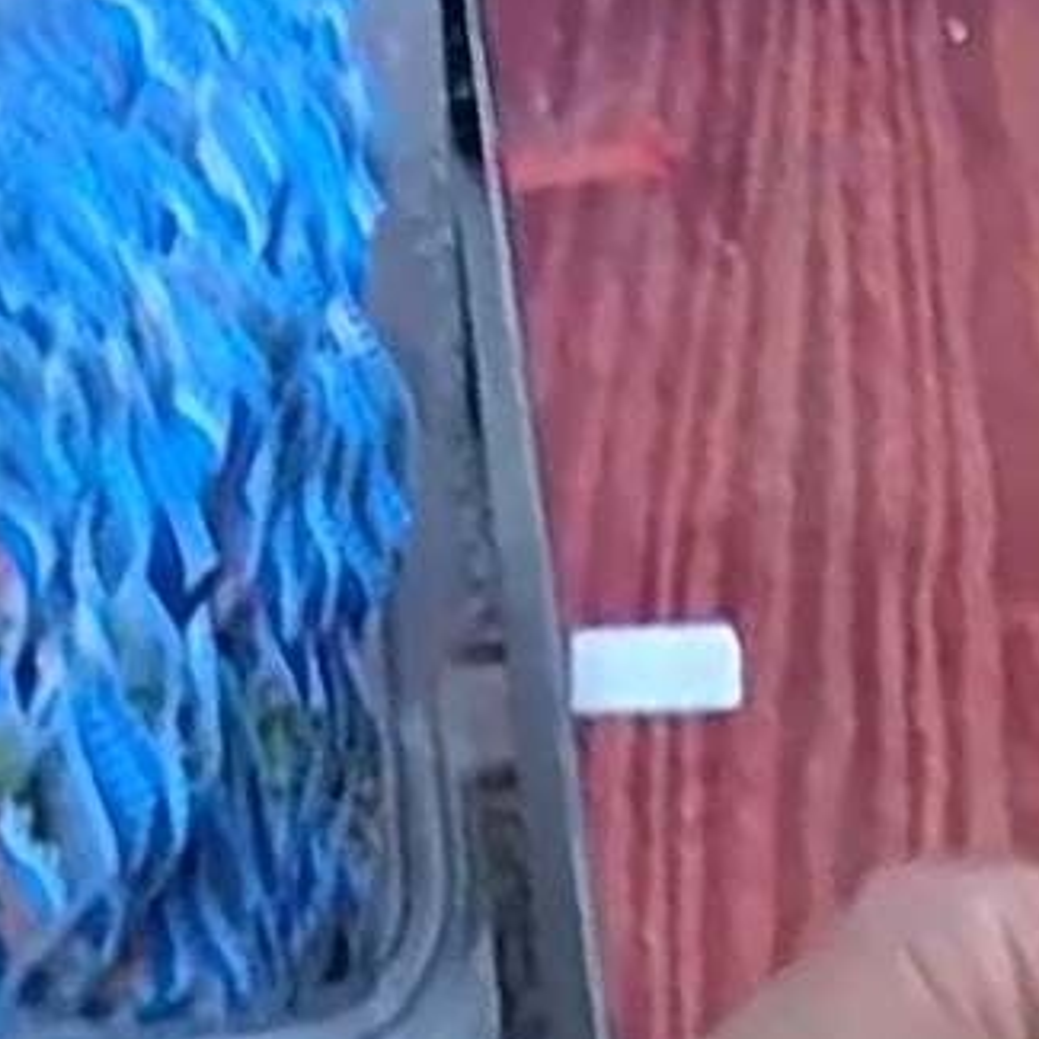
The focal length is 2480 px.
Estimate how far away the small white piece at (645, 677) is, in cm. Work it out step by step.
Endpoints: (568, 675), (745, 668)
Actual size ~ 3.4 cm
Size in the image = sqrt((745 - 568)**2 + (675 - 668)**2) = 177 px
Depth = focal length * actual size / size in the image = 2480 * 3.4 / 177 = 47.6 cm
